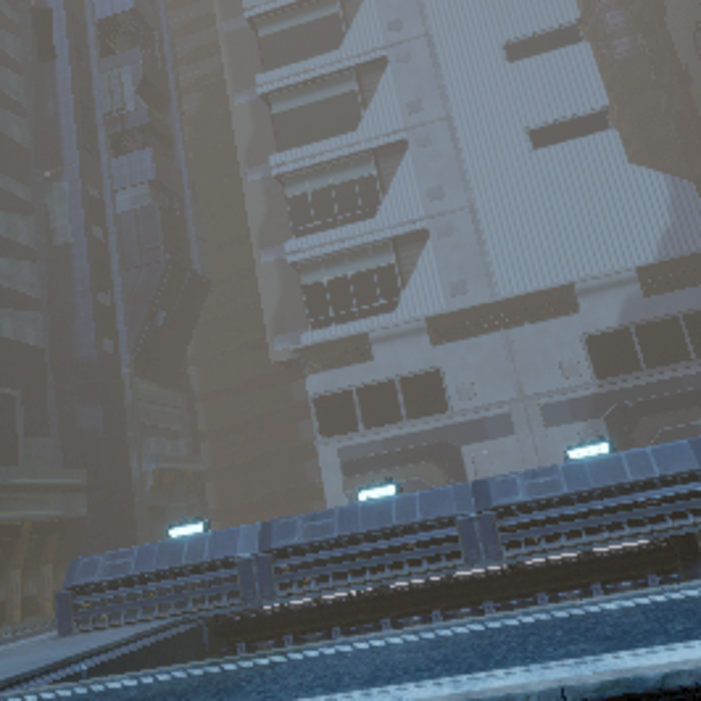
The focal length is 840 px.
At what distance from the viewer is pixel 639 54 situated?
3019 inches

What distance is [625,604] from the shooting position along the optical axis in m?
10.7

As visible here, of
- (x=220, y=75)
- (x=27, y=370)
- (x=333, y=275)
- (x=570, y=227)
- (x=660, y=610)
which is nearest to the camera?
(x=660, y=610)

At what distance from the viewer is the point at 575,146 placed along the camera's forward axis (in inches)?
1923

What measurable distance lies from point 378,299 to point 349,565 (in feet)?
97.3

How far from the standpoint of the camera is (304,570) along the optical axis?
23006 mm

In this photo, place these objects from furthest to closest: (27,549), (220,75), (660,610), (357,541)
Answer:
(220,75)
(27,549)
(357,541)
(660,610)

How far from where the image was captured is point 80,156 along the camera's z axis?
158 ft

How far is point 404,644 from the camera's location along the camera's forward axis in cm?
1091

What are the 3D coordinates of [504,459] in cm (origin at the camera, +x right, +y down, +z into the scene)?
(830, 560, 4737)

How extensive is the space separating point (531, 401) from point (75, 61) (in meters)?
33.8

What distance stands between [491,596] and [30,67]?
4240cm

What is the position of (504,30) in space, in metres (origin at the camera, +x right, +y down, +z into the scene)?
(9.61, -20.20, 50.85)

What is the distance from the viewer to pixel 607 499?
2153 centimetres

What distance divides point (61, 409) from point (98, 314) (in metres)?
5.44

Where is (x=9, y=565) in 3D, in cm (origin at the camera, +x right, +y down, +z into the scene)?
(-1546, 940, 3919)

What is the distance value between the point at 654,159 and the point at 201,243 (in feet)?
143

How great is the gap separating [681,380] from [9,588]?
1366 inches

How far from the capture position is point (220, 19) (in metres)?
59.4

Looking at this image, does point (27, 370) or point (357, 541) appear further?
point (27, 370)

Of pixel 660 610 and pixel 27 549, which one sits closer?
pixel 660 610

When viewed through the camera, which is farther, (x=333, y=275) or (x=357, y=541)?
(x=333, y=275)

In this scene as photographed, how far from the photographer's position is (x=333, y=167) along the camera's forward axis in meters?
52.9
